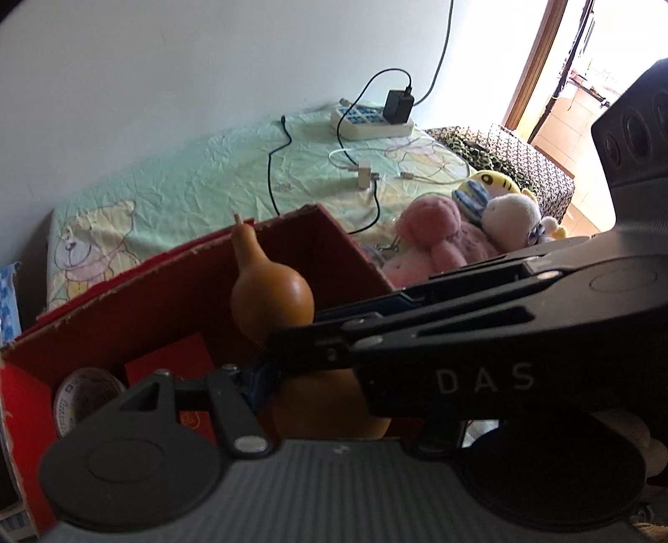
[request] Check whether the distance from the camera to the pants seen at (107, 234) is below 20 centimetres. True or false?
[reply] not found
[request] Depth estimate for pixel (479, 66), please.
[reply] about 82.8 centimetres
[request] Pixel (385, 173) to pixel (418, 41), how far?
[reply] about 47.6 centimetres
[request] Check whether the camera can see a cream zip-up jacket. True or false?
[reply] false
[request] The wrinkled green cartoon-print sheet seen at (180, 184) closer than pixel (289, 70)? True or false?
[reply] true
